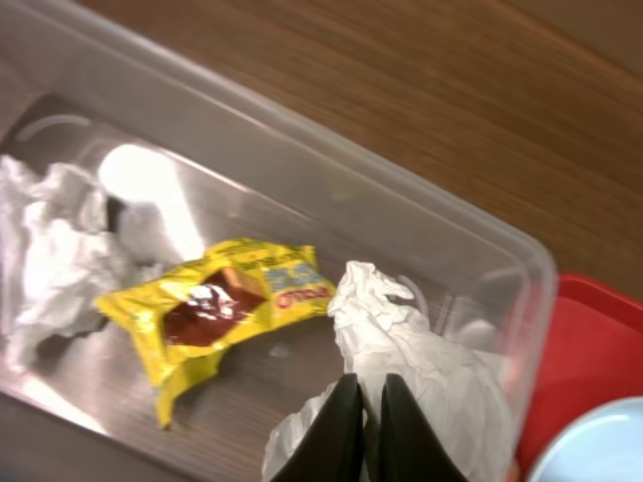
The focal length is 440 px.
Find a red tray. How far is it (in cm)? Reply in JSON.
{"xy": [623, 352], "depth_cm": 29.4}
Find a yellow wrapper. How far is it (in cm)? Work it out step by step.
Pixel: (251, 288)
Edge pixels: (141, 357), (314, 264)
Size in pixels = sqrt((314 - 141)^2 + (357 - 264)^2) = 196 px
Physical size ≈ 9.9 cm
Distance from the camera = focal length * physical size / size in pixels = 440 * 9.9 / 196 = 22.2 cm
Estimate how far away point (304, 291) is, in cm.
23.5
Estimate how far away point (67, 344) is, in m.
0.238
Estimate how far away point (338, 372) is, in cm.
26.0
